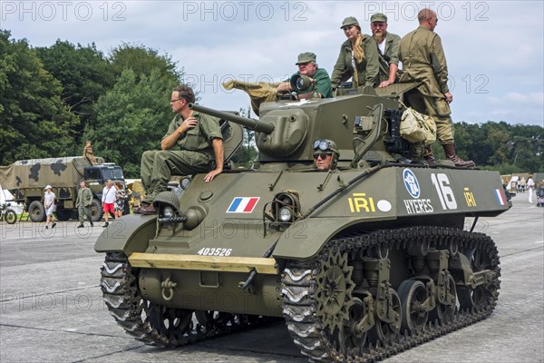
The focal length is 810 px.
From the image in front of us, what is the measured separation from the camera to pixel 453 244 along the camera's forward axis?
1038 cm

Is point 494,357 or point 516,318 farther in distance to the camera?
point 516,318

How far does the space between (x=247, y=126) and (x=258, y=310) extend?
237cm

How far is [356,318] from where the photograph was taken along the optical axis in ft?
27.5

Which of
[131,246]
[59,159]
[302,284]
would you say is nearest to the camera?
[302,284]

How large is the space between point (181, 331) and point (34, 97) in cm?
5031

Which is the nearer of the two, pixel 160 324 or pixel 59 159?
pixel 160 324

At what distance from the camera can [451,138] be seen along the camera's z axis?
11789mm

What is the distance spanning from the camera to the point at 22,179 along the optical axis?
38156 mm

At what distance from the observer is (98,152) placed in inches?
2299

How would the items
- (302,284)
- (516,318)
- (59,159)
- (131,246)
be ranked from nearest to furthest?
(302,284), (131,246), (516,318), (59,159)

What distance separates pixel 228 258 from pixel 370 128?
9.16 feet

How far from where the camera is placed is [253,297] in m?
8.23

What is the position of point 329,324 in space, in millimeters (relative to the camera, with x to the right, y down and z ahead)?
(549, 1362, 7688)

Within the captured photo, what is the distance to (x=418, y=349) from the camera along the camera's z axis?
29.7ft

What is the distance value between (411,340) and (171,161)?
3.45m

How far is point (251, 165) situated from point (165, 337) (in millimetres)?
2441

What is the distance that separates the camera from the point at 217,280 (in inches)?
329

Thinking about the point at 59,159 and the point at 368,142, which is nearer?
the point at 368,142

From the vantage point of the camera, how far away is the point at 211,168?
10070mm

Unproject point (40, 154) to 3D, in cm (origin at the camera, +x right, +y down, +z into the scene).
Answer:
(-1599, -185, 5562)

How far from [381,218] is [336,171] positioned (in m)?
0.98

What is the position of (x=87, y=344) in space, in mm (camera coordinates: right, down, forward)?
(-2188, 1930, 9555)
